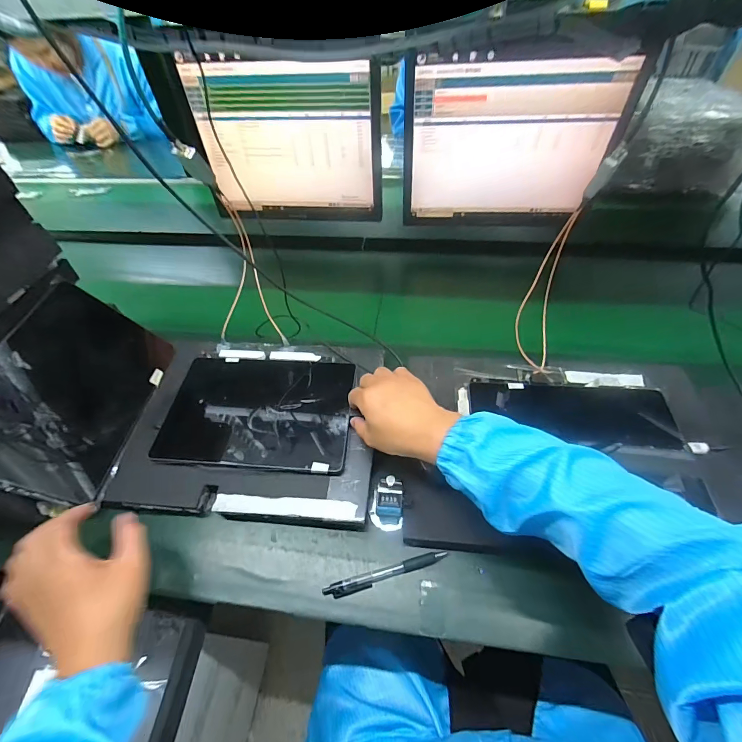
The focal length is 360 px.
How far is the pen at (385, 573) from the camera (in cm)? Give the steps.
Opposite edges: (323, 595), (448, 555)
Actual span across the line of sight: about 14.5 cm
Apparent span = sqrt((448 - 323)^2 + (595 - 555)^2) = 131 px
Distance from the camera = focal length * actual span / apparent span = 360 * 14.5 / 131 = 39.8 cm
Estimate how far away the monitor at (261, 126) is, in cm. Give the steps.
Opposite edges: (139, 59), (380, 69)
Actual span across the line of sight: about 47.8 cm
Apparent span = sqrt((380 - 139)^2 + (69 - 59)^2) = 241 px
Distance from the camera = focal length * actual span / apparent span = 360 * 47.8 / 241 = 71.4 cm
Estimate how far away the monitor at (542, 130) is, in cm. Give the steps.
Opposite edges: (406, 72), (651, 72)
Actual span across the line of sight: about 45.1 cm
Apparent span = 651 - 406 = 245 px
Distance from the camera = focal length * actual span / apparent span = 360 * 45.1 / 245 = 66.3 cm
